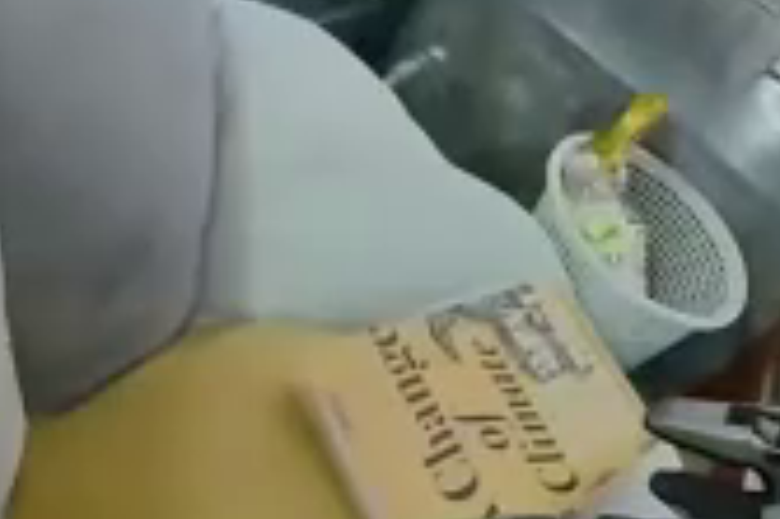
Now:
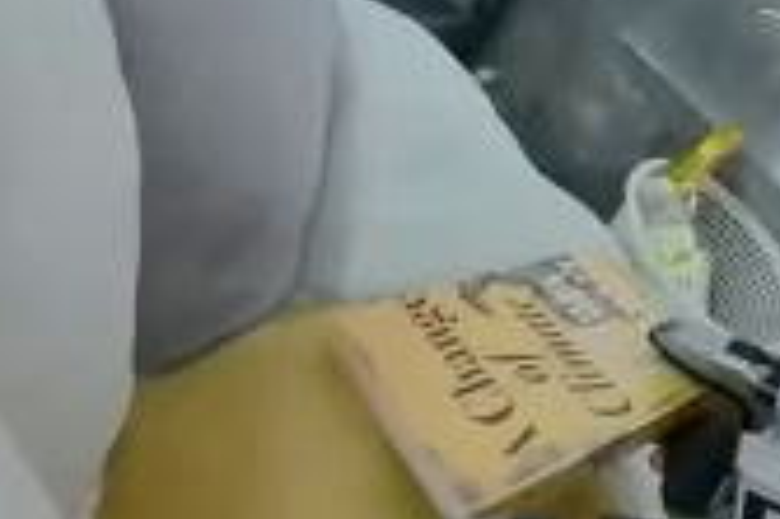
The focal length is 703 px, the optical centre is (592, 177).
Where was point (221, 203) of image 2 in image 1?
[98, 234]
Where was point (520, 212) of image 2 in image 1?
[440, 211]
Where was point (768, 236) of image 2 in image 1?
[703, 201]
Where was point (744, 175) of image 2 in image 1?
[675, 142]
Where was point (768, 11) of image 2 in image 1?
out of view
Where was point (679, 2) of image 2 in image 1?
out of view
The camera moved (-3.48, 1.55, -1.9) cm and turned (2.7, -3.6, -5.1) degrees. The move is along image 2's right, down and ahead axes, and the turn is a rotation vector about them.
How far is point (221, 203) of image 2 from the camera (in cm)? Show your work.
Same point in image 1: (98, 234)
Lens distortion: too large to triangulate
Depth ≈ 41.7 cm
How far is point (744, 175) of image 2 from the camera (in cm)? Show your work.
Same point in image 1: (675, 142)
Lens distortion: small
With the camera's turn undone = (675, 142) rotated by (-2.7, 3.6, 5.1) degrees = (721, 185)
Shift in x = 721 - 744 = -23 px
Pixels from centre = 721 - 592 = 129 px
Depth = (focal length × move right - pixels from centre × move ahead) / shift = (703 × (-3.48) - 129 × (-1.9)) / (-23) = (-2446.44 - (-245.1)) / (-23) = -2201.34 / (-23) = 95.7 cm
